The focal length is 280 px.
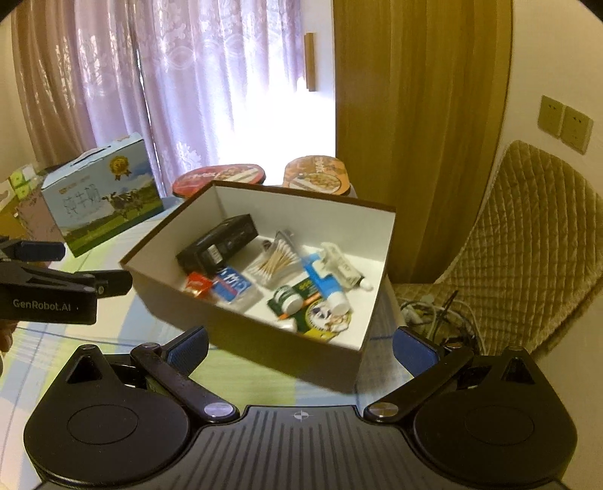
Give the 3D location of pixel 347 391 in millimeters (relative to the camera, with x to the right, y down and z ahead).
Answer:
(56, 154, 309)

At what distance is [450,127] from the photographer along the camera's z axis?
0.616 meters

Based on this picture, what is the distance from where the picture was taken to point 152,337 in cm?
39.0

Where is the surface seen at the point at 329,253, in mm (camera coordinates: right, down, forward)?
(46, -13, 443)

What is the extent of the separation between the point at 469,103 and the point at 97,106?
1.730 meters

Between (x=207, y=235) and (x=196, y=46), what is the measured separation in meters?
1.221

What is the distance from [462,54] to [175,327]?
863 millimetres

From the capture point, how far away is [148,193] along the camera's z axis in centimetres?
60.1

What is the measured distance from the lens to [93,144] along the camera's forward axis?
4.030 feet

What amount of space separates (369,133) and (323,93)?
22.4 centimetres

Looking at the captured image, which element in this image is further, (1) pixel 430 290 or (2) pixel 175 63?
(2) pixel 175 63

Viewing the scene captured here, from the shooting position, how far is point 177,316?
35.9 cm

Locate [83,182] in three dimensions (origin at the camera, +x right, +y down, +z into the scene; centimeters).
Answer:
(-48.0, -17.4, 47.1)

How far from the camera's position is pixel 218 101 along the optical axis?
1.229m

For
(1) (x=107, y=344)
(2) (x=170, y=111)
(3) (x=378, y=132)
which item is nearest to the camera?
(1) (x=107, y=344)

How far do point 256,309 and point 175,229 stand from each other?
0.631ft

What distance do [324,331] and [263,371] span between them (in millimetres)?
100

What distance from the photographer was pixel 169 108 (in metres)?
1.216

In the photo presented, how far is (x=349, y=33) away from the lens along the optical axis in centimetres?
46.1

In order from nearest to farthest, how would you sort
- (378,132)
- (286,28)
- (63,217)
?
(63,217), (378,132), (286,28)

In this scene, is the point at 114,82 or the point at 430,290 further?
the point at 114,82

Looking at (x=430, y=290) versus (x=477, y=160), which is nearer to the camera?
(x=477, y=160)

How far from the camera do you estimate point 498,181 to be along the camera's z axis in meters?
0.603
